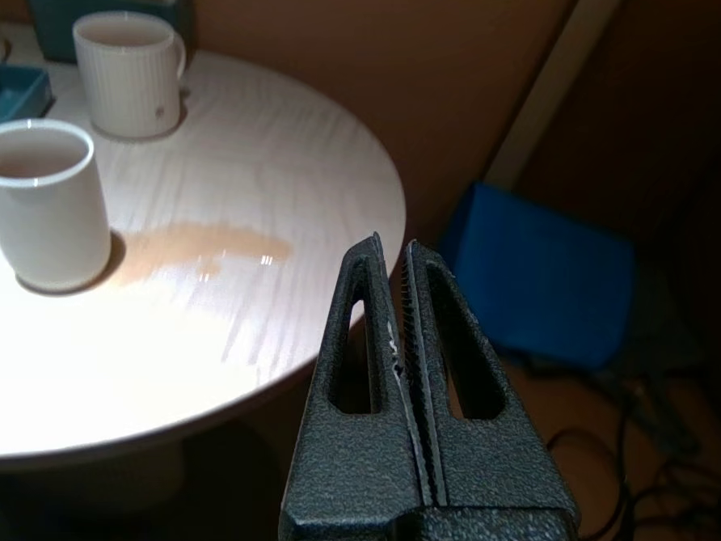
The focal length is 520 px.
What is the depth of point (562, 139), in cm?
80.5
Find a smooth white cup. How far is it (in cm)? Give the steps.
Location: (30, 162)
Edges: (23, 121), (55, 291)
Span in pixels = sqrt((55 - 23)^2 + (291 - 121)^2) = 173 px
Real span ≈ 11.9 cm
Distance = focal length * real span / span in pixels = 520 * 11.9 / 173 = 35.8 cm
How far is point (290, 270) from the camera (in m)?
0.436
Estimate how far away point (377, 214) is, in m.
0.509
